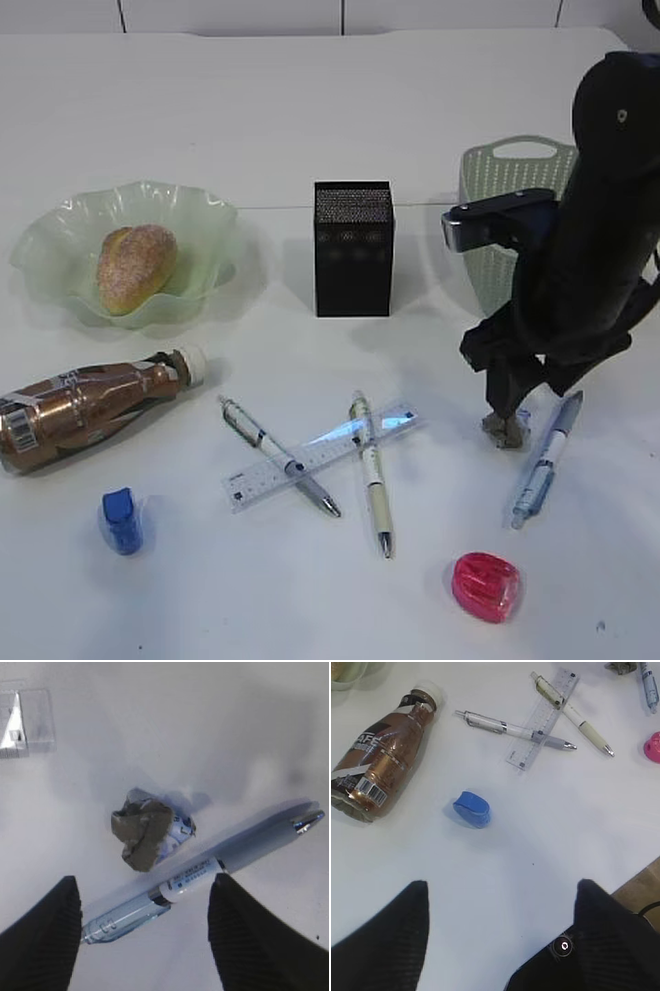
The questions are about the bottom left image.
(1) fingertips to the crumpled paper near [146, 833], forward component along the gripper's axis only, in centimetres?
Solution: Roughly 3.5 centimetres
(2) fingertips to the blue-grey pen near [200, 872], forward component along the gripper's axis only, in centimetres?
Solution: Roughly 4.3 centimetres
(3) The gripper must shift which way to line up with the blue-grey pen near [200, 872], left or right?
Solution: Right
